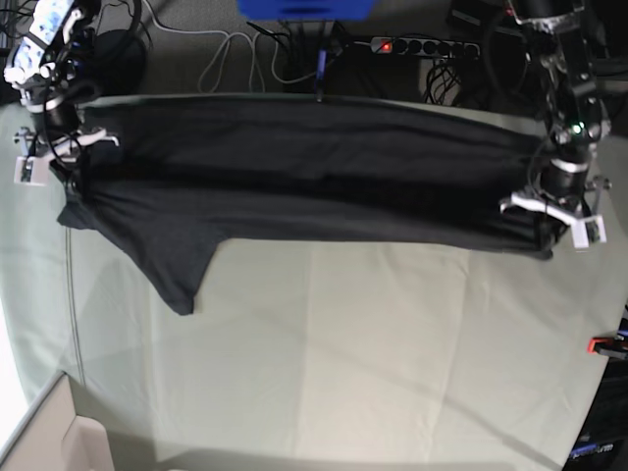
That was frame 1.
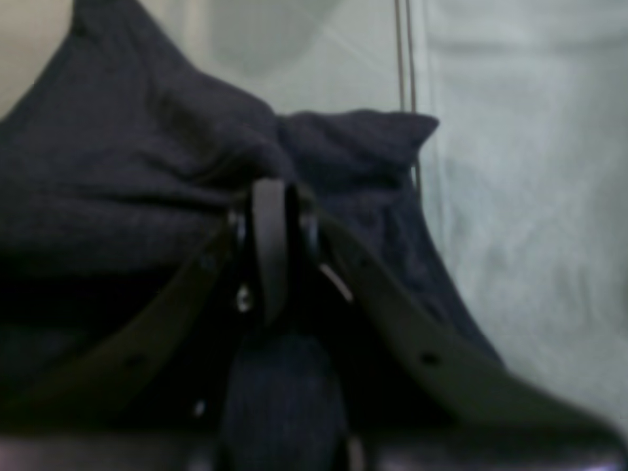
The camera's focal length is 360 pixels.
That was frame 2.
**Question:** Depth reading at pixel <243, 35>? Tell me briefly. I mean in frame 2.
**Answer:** Its depth is about 22.9 cm.

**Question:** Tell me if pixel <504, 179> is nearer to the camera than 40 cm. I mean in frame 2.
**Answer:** Yes.

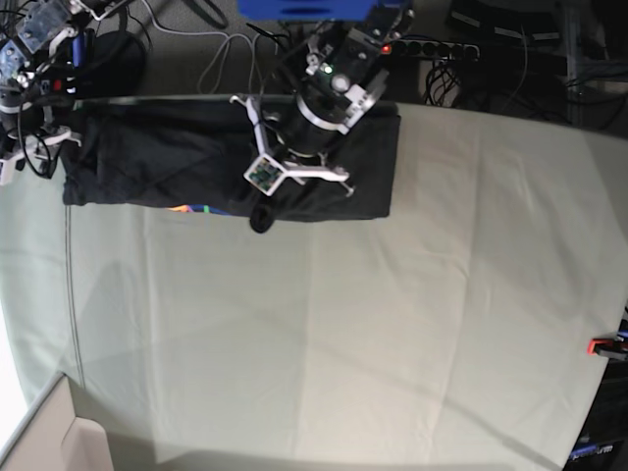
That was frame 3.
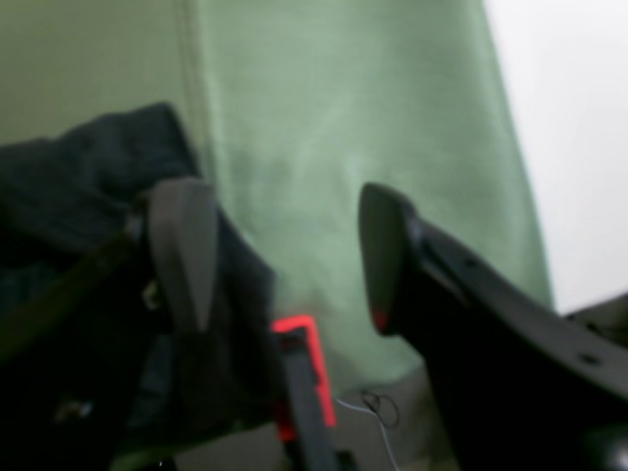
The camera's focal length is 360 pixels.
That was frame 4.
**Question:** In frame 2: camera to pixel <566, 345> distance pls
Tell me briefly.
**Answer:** Somewhere near 17.0 cm.

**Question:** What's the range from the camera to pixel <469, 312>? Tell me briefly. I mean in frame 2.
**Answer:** Roughly 17.3 cm.

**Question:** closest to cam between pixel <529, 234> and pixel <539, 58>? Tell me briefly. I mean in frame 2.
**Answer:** That would be pixel <529, 234>.

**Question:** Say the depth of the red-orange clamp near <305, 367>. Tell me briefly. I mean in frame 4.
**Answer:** 15.7 cm or so.

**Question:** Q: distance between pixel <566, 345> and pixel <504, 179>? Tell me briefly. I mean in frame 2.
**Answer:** Around 8.4 cm.

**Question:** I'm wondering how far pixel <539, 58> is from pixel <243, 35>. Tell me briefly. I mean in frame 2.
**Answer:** Close to 18.0 cm.

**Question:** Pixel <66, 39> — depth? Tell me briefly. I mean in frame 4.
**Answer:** It's roughly 16.9 cm from the lens.

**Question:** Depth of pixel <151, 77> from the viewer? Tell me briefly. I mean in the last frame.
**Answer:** 17.6 cm or so.

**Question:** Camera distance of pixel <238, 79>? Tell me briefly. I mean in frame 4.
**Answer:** Maybe 18.5 cm.

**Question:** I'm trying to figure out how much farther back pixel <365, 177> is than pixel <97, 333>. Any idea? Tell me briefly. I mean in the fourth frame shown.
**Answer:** Pixel <365, 177> sits 12.6 cm further back.

